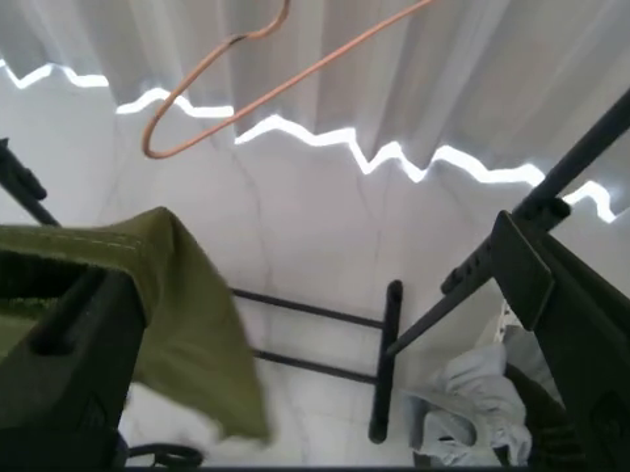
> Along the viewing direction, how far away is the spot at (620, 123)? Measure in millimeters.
340 millimeters from the camera.
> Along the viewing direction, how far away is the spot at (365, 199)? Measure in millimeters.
1294 millimeters from the camera.
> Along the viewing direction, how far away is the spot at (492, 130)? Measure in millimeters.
1212 millimeters from the camera.
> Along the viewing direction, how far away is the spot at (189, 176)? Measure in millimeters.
1276 millimeters from the camera.
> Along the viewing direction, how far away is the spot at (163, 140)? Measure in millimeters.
1319 millimeters from the camera.
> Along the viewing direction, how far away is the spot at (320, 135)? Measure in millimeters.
1346 millimeters from the camera.
